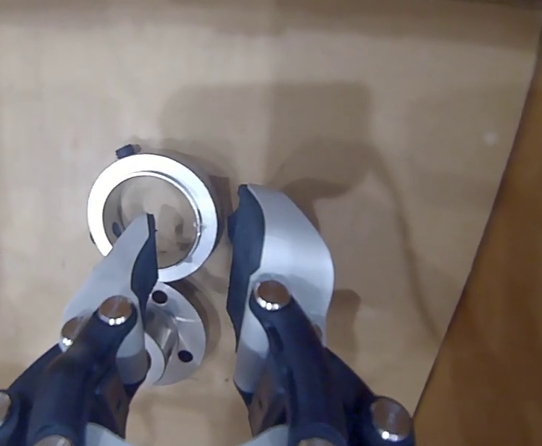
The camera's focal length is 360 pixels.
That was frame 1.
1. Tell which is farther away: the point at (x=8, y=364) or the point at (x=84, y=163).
the point at (x=8, y=364)
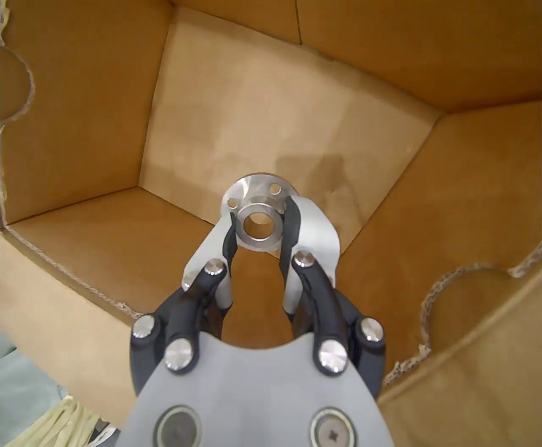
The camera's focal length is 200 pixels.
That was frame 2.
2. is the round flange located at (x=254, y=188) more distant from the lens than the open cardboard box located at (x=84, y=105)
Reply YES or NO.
NO.
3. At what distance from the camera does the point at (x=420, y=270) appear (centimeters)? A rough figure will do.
12 centimetres, roughly.
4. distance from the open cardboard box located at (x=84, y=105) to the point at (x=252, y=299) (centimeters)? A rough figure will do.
Best guess: 23 centimetres.
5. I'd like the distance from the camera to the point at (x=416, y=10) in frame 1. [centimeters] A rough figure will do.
12 centimetres, roughly.
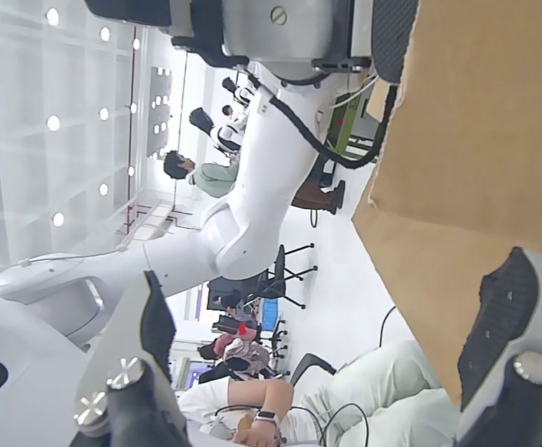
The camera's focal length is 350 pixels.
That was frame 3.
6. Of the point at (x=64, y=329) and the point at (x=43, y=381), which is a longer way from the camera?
The point at (x=64, y=329) is the more distant one.
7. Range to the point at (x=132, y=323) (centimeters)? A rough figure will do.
Estimated at 10 centimetres.
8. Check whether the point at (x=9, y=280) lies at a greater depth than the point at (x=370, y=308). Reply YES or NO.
NO.
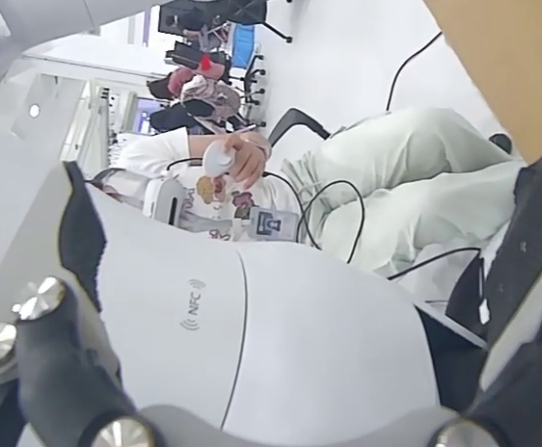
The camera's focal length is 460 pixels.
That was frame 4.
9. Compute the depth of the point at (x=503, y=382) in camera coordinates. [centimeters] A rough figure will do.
7 centimetres.
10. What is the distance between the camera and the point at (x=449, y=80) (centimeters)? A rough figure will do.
Approximately 157 centimetres.
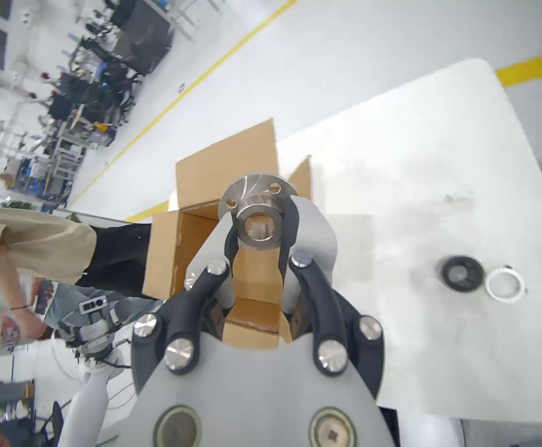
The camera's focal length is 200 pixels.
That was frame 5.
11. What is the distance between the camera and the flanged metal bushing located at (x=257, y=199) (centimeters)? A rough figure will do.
It's 13 centimetres away.
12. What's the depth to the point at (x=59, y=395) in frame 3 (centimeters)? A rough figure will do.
Estimated at 30 centimetres.
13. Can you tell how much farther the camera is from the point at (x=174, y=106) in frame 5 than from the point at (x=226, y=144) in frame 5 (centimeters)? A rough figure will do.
217 centimetres more distance.
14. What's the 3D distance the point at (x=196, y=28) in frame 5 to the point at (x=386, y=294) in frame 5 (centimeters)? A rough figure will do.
That's roughly 391 centimetres.
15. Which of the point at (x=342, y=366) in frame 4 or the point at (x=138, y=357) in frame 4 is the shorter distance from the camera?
The point at (x=138, y=357) in frame 4 is closer.
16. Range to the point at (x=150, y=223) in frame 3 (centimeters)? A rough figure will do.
Somewhere near 704 centimetres.
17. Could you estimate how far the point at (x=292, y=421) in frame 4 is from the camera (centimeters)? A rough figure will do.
Its depth is about 34 centimetres.
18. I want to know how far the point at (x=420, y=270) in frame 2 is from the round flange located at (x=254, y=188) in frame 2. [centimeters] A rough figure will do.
Looks like 12 centimetres.
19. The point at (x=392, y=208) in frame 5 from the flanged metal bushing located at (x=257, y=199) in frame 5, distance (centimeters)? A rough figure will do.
Straight line: 36 centimetres.
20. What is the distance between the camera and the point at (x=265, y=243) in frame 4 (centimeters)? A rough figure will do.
It's 44 centimetres away.
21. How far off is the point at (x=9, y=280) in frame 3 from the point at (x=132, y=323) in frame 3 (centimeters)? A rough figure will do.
Around 44 centimetres.
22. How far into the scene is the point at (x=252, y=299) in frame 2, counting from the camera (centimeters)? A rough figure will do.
I'd estimate 19 centimetres.
